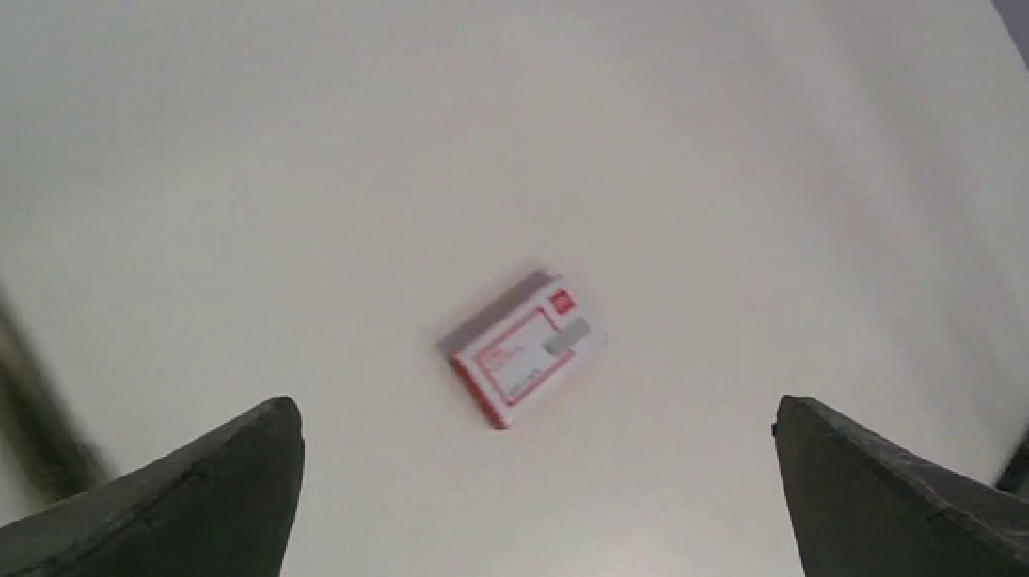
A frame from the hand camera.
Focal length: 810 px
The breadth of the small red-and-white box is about 4.6 centimetres.
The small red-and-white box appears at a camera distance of 36.5 centimetres.
